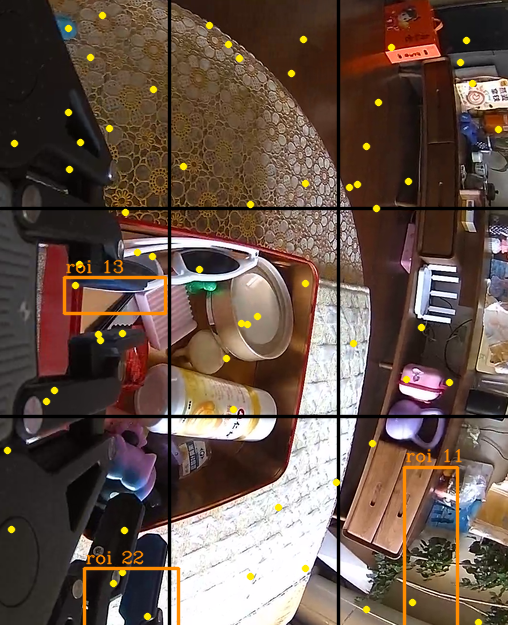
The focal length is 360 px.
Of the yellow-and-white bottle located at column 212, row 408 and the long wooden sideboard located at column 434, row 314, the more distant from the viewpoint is the long wooden sideboard.
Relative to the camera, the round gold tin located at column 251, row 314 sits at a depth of 24.7 centimetres.
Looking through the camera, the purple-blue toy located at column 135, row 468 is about 18.5 centimetres away.
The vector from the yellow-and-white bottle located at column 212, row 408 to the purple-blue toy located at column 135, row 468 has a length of 6.3 centimetres.
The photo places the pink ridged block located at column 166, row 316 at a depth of 22.6 centimetres.
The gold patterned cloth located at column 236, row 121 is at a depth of 27.3 centimetres.
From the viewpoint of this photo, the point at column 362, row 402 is 158.9 centimetres away.
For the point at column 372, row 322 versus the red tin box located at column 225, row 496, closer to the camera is the red tin box located at column 225, row 496.
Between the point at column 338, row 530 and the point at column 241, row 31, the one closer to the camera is the point at column 241, row 31.
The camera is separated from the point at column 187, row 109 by 23.8 centimetres.
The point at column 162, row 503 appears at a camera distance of 21.5 centimetres.
